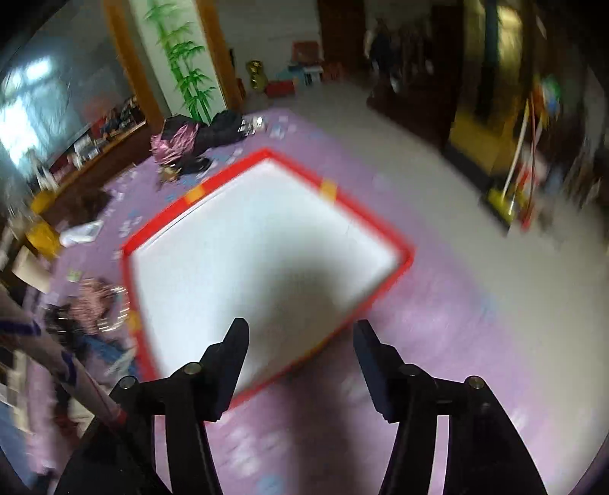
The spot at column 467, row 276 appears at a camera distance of 21.1 centimetres.
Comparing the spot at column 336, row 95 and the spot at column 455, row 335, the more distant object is the spot at column 336, row 95.
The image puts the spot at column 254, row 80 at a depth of 282.1 centimetres.
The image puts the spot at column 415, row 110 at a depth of 177.4 centimetres.
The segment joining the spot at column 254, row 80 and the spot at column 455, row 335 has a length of 404.9 centimetres.
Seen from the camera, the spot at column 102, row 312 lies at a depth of 22.7 centimetres.
